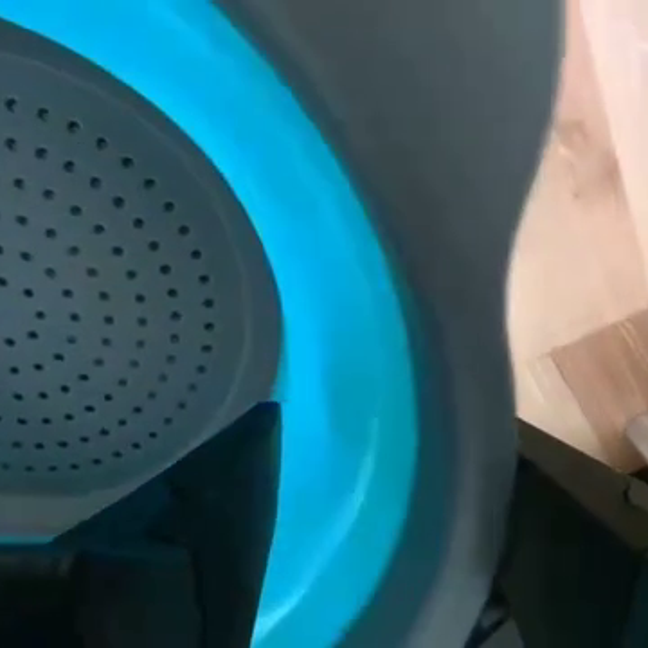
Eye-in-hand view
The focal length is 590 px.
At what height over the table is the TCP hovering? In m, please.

~0.050 m

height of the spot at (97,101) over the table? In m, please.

~0.000 m

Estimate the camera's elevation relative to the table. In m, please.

~0.139 m

